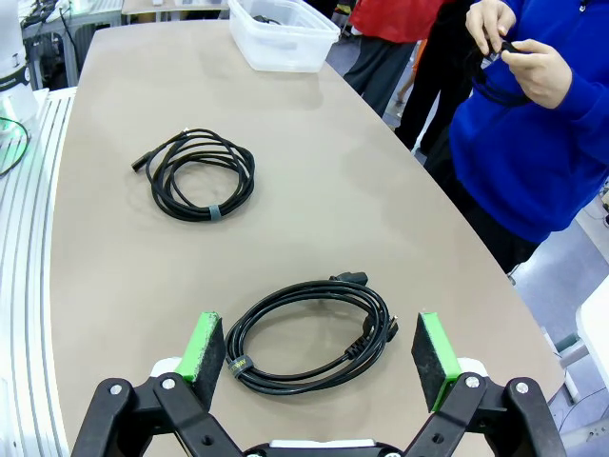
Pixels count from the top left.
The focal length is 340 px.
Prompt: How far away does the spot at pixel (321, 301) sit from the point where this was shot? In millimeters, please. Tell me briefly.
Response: Approximately 377 mm.

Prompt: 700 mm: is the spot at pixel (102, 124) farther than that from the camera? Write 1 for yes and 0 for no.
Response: 0

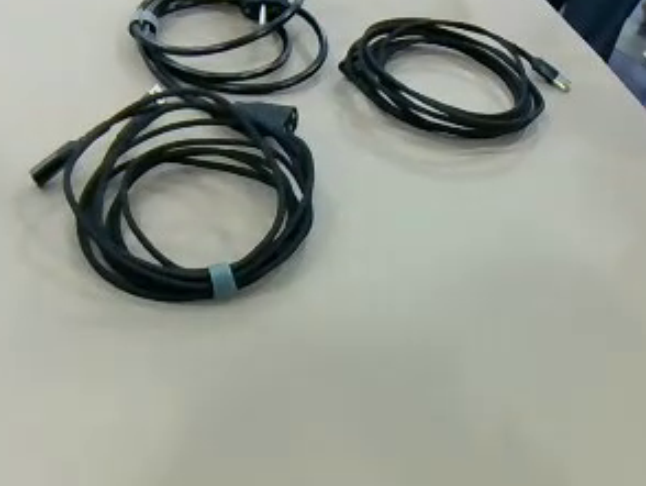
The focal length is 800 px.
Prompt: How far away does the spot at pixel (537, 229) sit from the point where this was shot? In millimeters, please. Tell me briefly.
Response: Approximately 497 mm.

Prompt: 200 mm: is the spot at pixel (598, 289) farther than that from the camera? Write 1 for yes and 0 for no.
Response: 1

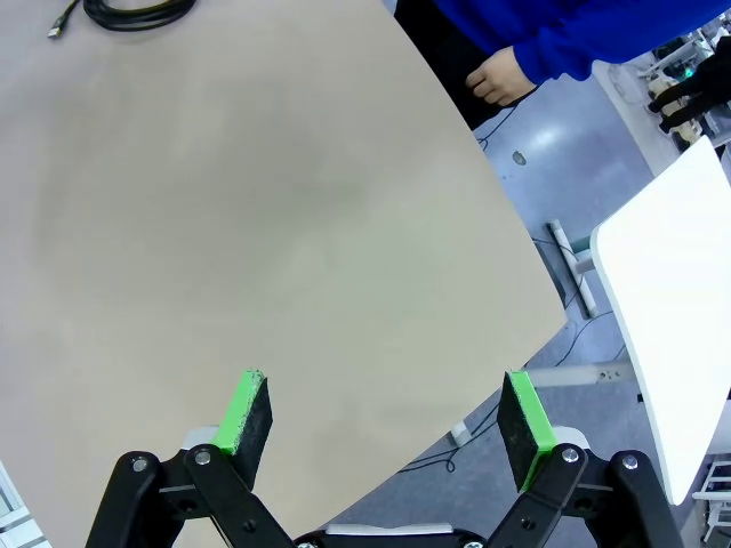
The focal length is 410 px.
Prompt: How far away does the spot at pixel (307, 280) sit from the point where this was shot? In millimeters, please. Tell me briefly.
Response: Approximately 358 mm.

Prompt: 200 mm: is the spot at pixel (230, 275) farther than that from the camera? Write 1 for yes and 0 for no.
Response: 1

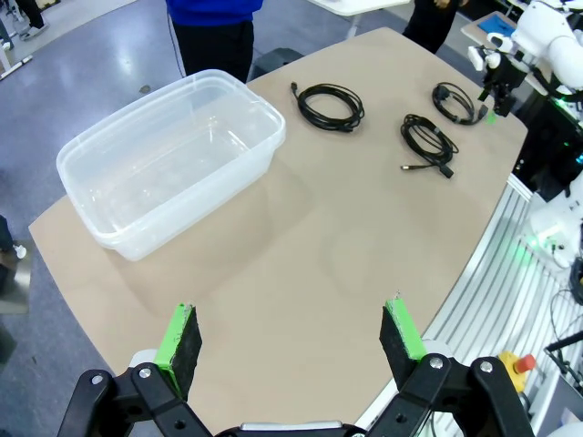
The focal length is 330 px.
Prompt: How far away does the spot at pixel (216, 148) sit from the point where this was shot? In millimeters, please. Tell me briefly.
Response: Approximately 582 mm.

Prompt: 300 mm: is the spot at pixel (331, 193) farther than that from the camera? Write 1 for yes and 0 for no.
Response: 1

